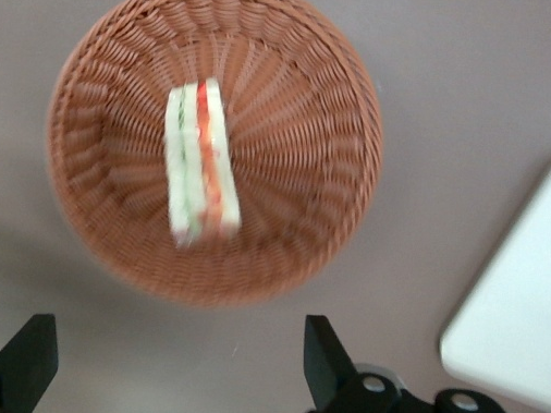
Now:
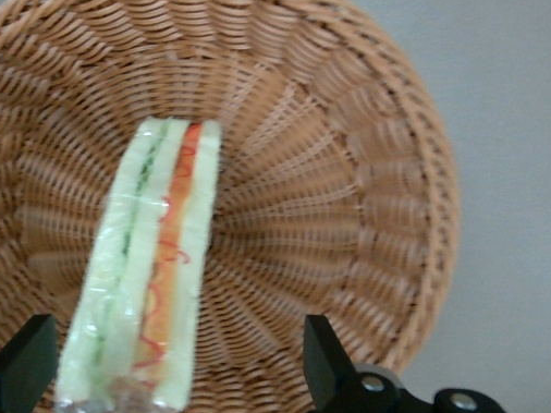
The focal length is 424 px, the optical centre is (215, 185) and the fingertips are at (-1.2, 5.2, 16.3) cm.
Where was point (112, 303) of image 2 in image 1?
[186, 181]
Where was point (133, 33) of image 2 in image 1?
[148, 41]
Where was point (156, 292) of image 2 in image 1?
[207, 172]
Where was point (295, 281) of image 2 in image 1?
[294, 165]
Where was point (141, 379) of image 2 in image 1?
[212, 211]
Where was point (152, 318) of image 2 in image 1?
[209, 184]
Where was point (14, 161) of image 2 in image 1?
[99, 143]
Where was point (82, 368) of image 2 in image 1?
[180, 211]
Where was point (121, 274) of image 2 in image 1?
[186, 168]
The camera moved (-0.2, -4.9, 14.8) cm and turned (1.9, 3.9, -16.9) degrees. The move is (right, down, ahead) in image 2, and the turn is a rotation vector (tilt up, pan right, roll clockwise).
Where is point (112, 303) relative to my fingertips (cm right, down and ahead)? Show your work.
In image 1: (186, 181)
Lens distortion: small
With the camera's turn undone = (186, 181) rotated by (-1.9, -3.9, 16.9) degrees = (158, 182)
Shift in y = 182 - 303 = -121 px
Pixels from centre = 182 - 185 = -3 px
Depth = (focal length * move down - pixels from centre * move ahead) / shift = (424 * (-4.9) - (-3) * 14.8) / (-121) = (-2077.6 - (-44.4)) / (-121) = -2033.2 / (-121) = 16.8 cm
Right of the camera = (x - centre x) * depth / focal length = (112 - 215) * 16.8 / 424 = -4.1 cm
Down from the camera = (y - centre y) * depth / focal length = (303 - 185) * 16.8 / 424 = 4.7 cm
Offset = (right, down, depth) - fingertips = (-4.1, 4.7, 16.8) - (-1.2, 5.2, 16.3) = (-2.9, -0.5, 0.5) cm
Between the fingers? maybe
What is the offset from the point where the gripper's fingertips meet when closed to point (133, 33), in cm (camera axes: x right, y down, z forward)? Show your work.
In image 1: (148, 41)
Lens distortion: small
With the camera's turn undone = (148, 41) rotated by (-1.9, -3.9, 16.9) degrees = (162, 38)
Shift in x = 162 - 133 = 29 px
Pixels from centre = 162 - 215 = -53 px
Depth = (focal length * move right - pixels from centre * move ahead) / shift = (424 * (-0.2) - (-53) * 14.8) / 29 = (-84.8 - (-784.4)) / 29 = 699.6 / 29 = 24.1 cm
Right of the camera = (x - centre x) * depth / focal length = (133 - 215) * 24.1 / 424 = -4.7 cm
Down from the camera = (y - centre y) * depth / focal length = (33 - 185) * 24.1 / 424 = -8.6 cm
Offset = (right, down, depth) - fingertips = (-4.7, -8.6, 24.1) - (-1.2, 5.2, 16.3) = (-3.5, -13.8, 7.8) cm
Between the fingers? no
